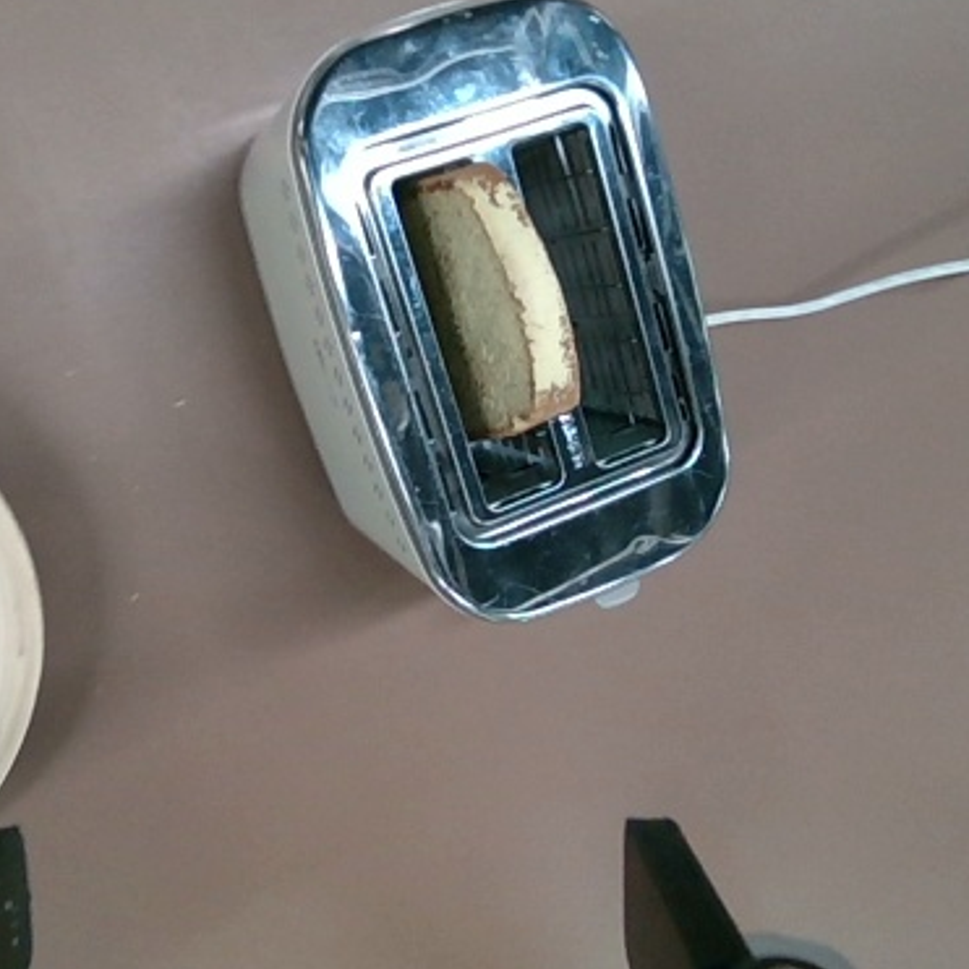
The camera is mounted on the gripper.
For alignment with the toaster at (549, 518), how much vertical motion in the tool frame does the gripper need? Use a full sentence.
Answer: The up/down offset of the toaster from the tool axis, in the gripper frame, is 1.0 cm up.
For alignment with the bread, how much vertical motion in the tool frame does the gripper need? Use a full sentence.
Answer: The up/down offset of the bread from the tool axis, in the gripper frame, is 11.6 cm up.
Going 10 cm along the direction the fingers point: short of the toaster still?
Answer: yep
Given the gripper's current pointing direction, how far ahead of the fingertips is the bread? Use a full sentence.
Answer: The forward distance from the fingertips along the tool axis to the bread is 22.7 cm.
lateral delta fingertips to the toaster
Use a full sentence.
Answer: Compared with the fingertips, the toaster sits off to the side by 7.8 cm right.
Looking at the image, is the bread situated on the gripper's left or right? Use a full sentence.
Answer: For alignment with the bread, the direction of travel is right.
